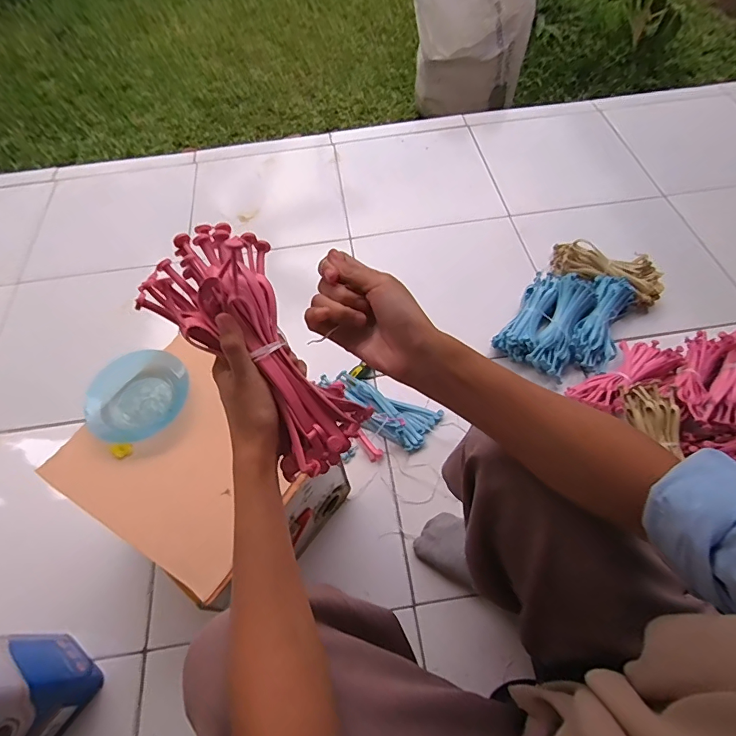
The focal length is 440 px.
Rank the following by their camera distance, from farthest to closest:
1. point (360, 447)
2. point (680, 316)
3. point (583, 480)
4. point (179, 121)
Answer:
point (179, 121) → point (680, 316) → point (360, 447) → point (583, 480)

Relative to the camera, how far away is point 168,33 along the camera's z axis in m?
2.059

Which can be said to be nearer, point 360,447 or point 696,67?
point 360,447

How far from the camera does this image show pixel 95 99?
70.88 inches

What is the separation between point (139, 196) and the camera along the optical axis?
1161 millimetres

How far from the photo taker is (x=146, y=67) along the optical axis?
1.919m

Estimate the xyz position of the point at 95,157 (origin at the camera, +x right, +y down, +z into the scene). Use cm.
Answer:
(-100.4, -77.8, 163.6)

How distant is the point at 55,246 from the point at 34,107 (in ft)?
3.762

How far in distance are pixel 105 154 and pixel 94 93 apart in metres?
0.398

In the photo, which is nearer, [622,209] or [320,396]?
[320,396]

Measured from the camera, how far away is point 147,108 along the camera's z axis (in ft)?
5.802

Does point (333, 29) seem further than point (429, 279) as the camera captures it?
Yes

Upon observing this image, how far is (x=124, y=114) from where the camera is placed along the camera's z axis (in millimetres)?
1750

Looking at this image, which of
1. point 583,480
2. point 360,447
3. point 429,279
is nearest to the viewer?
point 583,480

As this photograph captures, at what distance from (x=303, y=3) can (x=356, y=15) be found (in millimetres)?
283

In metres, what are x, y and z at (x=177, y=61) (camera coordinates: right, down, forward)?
(-0.832, -1.339, 1.940)

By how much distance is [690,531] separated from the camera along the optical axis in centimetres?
26.9

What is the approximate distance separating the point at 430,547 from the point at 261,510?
424 millimetres

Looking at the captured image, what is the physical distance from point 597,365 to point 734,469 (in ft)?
1.883

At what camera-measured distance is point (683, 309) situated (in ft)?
4.142

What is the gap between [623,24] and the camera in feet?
5.479

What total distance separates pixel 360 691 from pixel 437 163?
4.059ft

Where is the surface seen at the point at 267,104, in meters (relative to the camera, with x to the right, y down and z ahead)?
(-0.403, -1.055, 1.775)
